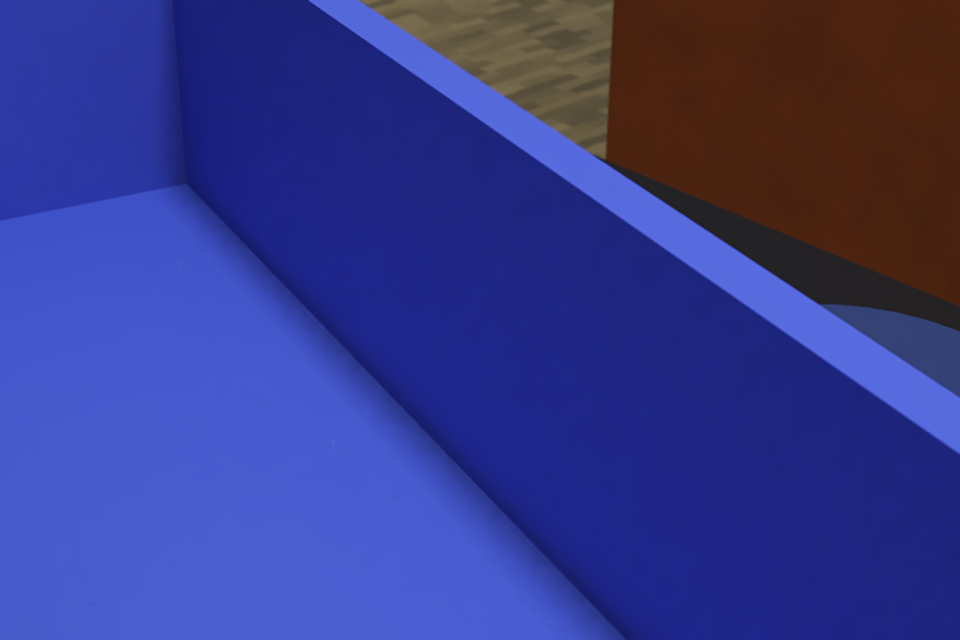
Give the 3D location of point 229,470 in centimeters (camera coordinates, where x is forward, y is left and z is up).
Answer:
(32.0, 4.7, -2.8)

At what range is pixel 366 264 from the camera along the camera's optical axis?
34.0cm

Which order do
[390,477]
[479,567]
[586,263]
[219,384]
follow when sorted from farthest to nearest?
[219,384], [390,477], [479,567], [586,263]

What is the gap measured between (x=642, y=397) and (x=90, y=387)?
136 millimetres

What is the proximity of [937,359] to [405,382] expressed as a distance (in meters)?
0.102

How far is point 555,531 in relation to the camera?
292 millimetres

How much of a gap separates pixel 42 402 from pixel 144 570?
62mm

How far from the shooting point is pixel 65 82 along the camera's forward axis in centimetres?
40.7

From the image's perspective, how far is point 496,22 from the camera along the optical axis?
244.8cm

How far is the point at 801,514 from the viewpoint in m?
0.226

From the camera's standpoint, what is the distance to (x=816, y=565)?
22.6 centimetres

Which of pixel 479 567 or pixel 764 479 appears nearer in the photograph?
pixel 764 479

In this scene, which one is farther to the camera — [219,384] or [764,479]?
[219,384]

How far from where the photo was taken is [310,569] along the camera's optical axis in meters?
0.294

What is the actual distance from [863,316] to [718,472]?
111 millimetres

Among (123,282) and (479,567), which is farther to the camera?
(123,282)

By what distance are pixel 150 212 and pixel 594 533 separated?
18.1cm

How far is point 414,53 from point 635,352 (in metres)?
0.084

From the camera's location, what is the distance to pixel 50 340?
0.362 metres

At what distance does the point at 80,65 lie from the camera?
0.407 metres

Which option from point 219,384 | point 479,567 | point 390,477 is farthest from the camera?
point 219,384

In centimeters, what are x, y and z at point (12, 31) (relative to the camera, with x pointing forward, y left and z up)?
(39.5, 10.8, 6.6)

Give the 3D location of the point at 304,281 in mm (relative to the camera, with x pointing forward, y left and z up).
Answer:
(374, 38, 8)
